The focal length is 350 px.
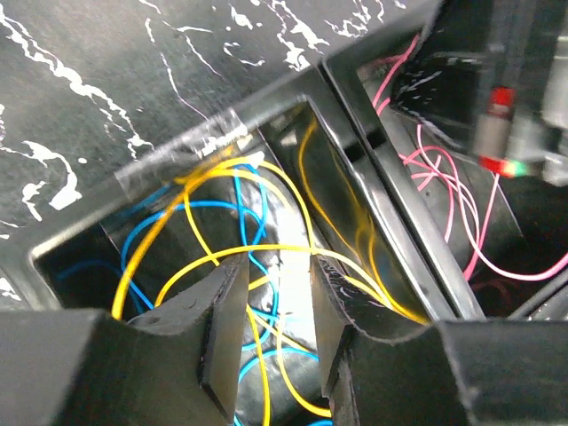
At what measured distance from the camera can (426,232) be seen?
5.06 inches

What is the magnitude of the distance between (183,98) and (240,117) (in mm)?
86

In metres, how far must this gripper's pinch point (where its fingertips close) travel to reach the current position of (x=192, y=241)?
0.06

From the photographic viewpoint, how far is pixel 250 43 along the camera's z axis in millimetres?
192

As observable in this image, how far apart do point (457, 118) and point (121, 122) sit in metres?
0.16

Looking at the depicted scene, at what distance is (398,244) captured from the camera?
129mm

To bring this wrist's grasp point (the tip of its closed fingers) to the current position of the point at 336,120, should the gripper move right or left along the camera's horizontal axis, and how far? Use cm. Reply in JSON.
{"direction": "right", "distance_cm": 2.0}

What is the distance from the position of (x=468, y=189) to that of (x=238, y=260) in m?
0.17

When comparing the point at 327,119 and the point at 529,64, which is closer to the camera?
the point at 529,64

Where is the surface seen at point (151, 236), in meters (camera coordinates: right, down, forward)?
(-0.068, 0.010, 0.174)

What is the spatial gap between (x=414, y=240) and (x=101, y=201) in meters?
0.11

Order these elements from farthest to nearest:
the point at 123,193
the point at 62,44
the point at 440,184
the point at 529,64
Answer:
1. the point at 440,184
2. the point at 62,44
3. the point at 123,193
4. the point at 529,64

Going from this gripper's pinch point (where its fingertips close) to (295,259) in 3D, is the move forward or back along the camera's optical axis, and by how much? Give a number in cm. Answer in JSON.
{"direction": "forward", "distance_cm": 5.2}

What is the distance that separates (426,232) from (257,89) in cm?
12.2

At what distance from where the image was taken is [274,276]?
0.20 metres

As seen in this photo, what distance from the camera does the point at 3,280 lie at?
0.17 m

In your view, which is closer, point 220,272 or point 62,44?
point 220,272

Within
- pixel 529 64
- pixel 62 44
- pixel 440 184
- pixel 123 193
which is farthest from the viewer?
pixel 440 184

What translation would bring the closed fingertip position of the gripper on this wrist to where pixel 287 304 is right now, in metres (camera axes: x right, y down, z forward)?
(0.003, 0.032, 0.052)

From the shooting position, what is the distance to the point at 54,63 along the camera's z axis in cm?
17.1

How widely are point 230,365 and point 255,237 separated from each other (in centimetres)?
9.4

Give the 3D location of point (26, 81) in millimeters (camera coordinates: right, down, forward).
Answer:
(-127, -66, 168)

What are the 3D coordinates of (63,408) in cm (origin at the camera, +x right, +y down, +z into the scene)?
(-1.9, 1.6, 2.9)

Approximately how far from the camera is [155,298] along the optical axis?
184 millimetres

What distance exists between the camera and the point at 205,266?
18.9 centimetres

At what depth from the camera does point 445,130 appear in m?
0.11

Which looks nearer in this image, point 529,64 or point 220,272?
point 529,64
